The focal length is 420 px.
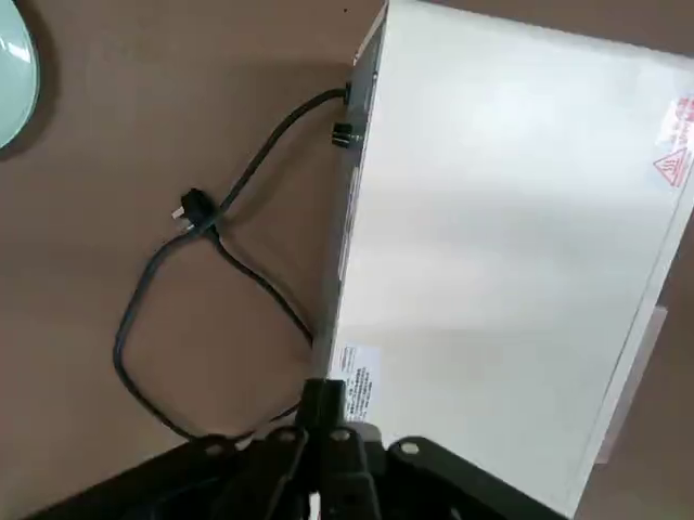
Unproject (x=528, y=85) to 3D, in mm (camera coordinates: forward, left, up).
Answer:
(217, -93, 94)

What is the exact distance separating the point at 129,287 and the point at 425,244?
0.35 metres

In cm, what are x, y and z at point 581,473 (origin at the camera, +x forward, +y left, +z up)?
(29.7, -16.6, -14.9)

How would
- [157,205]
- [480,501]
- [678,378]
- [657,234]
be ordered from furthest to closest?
[678,378], [157,205], [657,234], [480,501]

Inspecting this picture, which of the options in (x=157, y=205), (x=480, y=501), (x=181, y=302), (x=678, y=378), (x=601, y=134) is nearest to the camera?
(x=480, y=501)

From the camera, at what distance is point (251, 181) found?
425mm

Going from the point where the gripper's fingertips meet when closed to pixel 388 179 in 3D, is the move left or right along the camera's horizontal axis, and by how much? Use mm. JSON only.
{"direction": "right", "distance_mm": 30}

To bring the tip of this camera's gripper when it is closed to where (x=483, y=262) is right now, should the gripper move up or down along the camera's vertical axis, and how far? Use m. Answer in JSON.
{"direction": "up", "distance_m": 0.053}

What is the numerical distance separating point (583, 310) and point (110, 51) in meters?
0.44

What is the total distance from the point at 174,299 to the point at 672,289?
0.56 metres

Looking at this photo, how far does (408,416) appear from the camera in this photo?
27.1cm

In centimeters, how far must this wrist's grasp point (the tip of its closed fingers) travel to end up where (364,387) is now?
11.1

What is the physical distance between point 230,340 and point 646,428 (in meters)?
0.54

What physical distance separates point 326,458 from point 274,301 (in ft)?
1.21

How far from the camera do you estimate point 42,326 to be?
0.45m

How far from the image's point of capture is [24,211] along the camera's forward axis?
1.370ft

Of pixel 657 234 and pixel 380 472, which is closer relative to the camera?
pixel 380 472

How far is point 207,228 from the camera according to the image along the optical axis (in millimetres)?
402

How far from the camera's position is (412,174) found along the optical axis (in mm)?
226

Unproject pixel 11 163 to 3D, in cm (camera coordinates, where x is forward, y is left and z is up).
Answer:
(40.3, 32.6, 10.0)

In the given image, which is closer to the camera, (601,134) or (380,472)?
(380,472)

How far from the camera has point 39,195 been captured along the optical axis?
41.4 cm

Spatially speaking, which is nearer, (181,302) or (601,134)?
(601,134)

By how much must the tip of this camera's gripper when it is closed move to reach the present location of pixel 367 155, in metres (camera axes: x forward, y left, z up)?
(0.065, -0.018, 0.109)

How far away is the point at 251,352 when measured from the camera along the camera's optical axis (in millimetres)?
478

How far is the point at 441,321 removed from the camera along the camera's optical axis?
253 millimetres

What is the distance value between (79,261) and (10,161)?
11.2 cm
